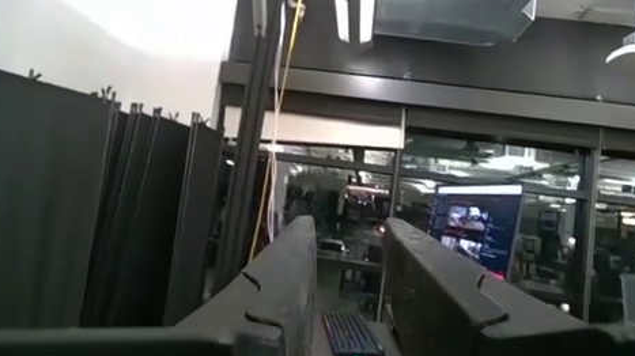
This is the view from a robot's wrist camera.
Prompt: Point <332, 231> or point <98, 277>: which one is nearer the camera?
Response: Between point <98, 277> and point <332, 231>, the nearer to the camera turns out to be point <98, 277>.

Prompt: Point <473, 150> or point <44, 239>: which one is nearer the camera?
Response: Between point <44, 239> and point <473, 150>, the nearer to the camera turns out to be point <44, 239>.

Prompt: Under 2 m from the camera, point <487, 90>?
Response: No.

